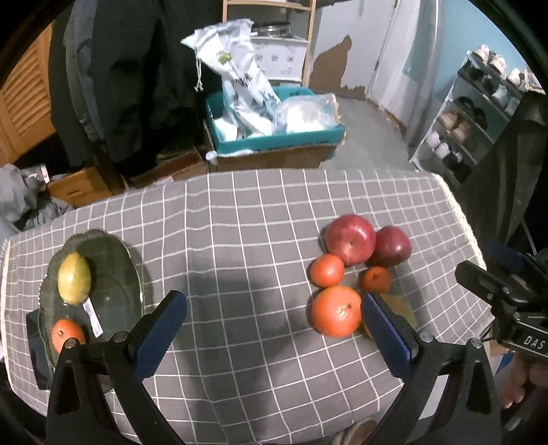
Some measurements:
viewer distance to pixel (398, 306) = 21.5 cm
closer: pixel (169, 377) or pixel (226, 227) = pixel (169, 377)
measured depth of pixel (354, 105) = 141.9 cm
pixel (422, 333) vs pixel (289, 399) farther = pixel (289, 399)
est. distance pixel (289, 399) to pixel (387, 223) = 33.4 cm
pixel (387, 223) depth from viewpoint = 35.3 cm
